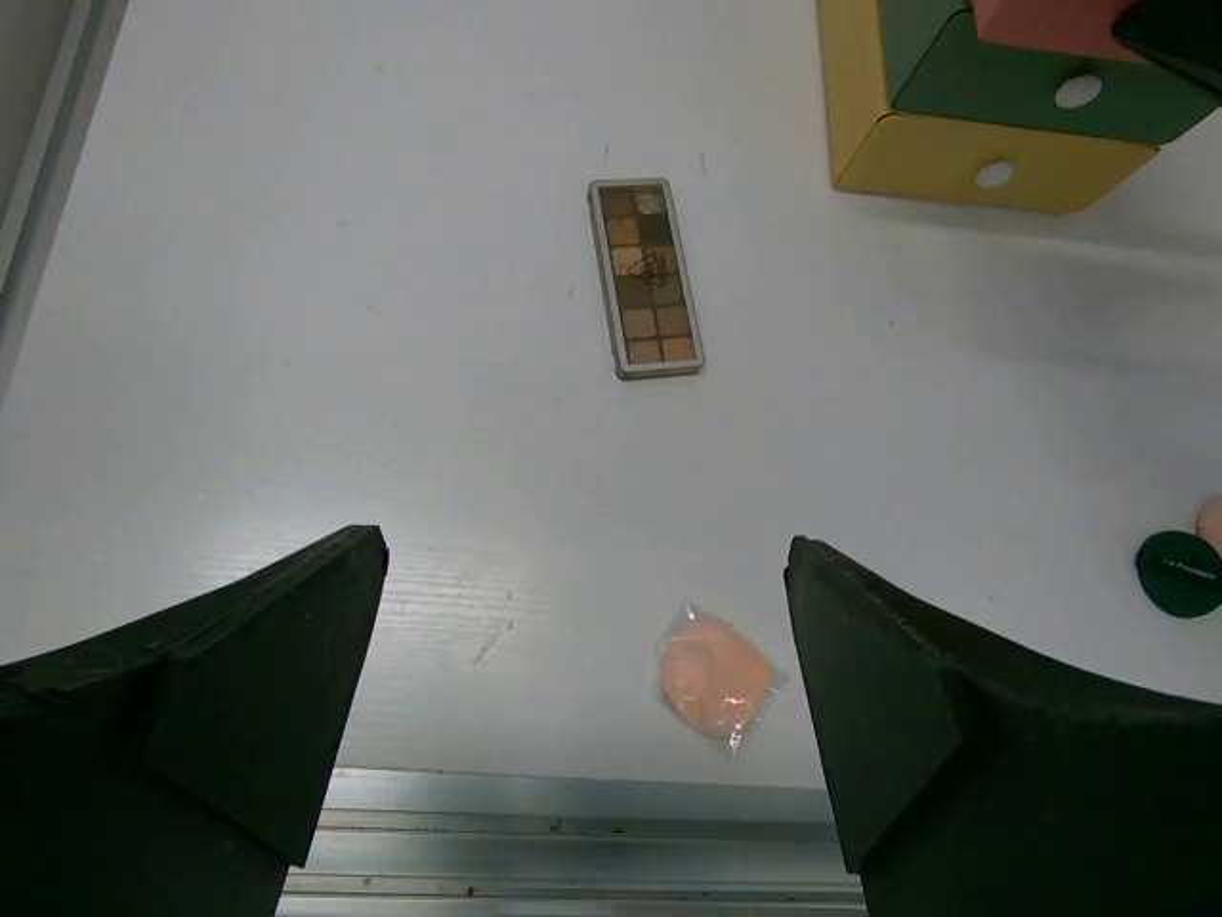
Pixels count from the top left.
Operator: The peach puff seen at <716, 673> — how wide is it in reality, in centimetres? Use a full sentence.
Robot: Side to side, the width of the peach puff seen at <716, 673> is about 6.3 centimetres.
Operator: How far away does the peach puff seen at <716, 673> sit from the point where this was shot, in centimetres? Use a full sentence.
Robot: The peach puff seen at <716, 673> has a depth from the camera of 39.2 centimetres.
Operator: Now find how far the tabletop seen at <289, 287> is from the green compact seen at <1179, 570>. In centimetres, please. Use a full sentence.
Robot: The distance from the green compact seen at <1179, 570> to the tabletop seen at <289, 287> is 55.4 centimetres.
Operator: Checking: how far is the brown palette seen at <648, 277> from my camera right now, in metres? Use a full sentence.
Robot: The z-distance from the camera to the brown palette seen at <648, 277> is 0.454 metres.
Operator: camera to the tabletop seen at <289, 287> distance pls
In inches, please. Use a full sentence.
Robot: Along the camera's viewing axis, the tabletop seen at <289, 287> is 16.8 inches out.
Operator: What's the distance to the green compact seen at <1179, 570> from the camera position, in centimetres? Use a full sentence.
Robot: The green compact seen at <1179, 570> sits 45.0 centimetres from the camera.
